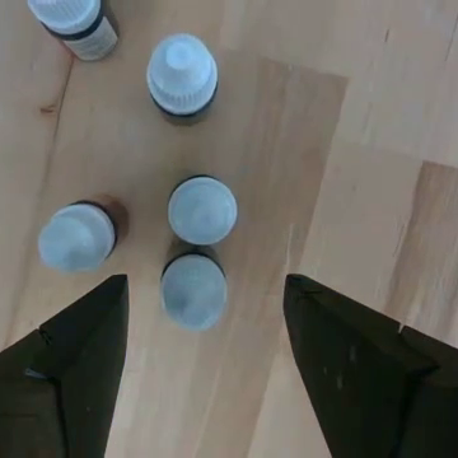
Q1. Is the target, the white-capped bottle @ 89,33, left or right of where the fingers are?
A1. Left.

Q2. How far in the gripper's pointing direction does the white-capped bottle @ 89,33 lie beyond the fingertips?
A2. 2.8 cm.

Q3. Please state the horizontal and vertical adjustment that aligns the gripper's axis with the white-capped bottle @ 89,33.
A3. 3.4 cm left; 6.6 cm up.

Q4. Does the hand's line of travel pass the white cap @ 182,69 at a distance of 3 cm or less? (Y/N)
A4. N.

